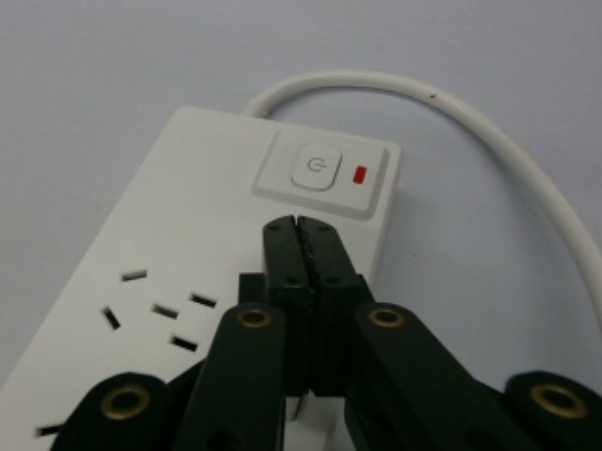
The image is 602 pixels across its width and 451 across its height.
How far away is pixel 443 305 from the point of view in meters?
0.134

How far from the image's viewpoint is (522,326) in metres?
0.130

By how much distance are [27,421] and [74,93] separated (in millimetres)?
161

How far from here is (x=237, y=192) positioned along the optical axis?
13.0cm

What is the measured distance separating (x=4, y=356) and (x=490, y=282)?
0.164 metres

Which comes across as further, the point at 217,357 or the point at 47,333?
the point at 47,333

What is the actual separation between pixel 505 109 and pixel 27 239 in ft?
0.659

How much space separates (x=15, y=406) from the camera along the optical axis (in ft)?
0.324

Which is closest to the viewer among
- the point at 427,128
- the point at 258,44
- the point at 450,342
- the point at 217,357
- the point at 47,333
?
the point at 217,357

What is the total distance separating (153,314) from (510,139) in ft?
0.445

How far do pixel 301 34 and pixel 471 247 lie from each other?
135 mm

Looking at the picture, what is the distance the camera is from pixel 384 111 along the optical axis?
7.00 inches

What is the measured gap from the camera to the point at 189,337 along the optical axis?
0.107 meters

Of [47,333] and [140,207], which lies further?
[140,207]

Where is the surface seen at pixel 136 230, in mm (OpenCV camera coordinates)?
(-52, 1, 125)

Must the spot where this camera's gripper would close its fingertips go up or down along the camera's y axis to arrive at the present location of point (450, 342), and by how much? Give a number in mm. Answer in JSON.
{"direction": "down", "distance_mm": 29}

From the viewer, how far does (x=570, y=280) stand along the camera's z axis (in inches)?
5.39

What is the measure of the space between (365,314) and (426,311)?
0.069 metres

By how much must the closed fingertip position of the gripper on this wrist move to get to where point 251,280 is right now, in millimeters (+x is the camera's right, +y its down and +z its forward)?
(-8, 5, -26)

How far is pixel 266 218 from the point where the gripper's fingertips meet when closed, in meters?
0.017

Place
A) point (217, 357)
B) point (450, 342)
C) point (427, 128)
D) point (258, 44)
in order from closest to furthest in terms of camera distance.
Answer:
point (217, 357) → point (450, 342) → point (427, 128) → point (258, 44)

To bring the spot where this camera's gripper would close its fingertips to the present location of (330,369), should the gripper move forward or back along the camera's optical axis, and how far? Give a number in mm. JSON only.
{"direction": "back", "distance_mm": 37}

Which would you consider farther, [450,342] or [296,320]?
[450,342]

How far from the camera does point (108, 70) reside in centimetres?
20.4

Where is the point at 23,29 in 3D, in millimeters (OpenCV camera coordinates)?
(-168, -119, 230)

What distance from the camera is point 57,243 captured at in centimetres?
15.2

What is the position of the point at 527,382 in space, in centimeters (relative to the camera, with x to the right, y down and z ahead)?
(3.1, 2.2, 5.9)
